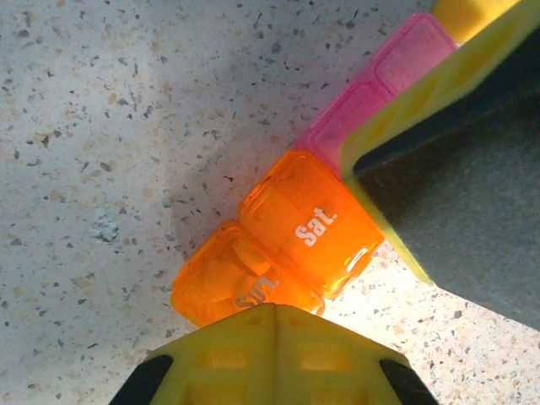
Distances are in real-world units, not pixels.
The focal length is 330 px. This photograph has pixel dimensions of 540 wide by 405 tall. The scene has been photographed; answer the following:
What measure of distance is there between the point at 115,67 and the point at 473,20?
120 mm

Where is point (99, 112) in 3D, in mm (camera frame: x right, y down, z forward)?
(-54, -28, 103)

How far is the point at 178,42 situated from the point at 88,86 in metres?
0.032

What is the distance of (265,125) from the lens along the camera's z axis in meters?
0.113

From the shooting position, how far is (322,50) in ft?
0.381

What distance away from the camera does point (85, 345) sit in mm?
106

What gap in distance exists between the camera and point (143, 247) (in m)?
0.108

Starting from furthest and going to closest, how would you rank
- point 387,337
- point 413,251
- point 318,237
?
point 387,337, point 318,237, point 413,251

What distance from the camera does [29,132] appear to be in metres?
0.099

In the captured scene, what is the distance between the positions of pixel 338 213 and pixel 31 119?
97 millimetres

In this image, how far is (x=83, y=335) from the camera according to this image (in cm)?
10.5

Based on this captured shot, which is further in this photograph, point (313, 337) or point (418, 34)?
point (418, 34)

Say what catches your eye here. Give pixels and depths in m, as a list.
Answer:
- containers [312, 227]: 0.094 m

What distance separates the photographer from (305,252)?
0.310ft

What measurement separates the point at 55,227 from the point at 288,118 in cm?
8.4

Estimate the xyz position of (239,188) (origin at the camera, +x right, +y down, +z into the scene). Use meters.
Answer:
(-0.011, -0.005, 0.113)

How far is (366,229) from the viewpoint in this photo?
97mm
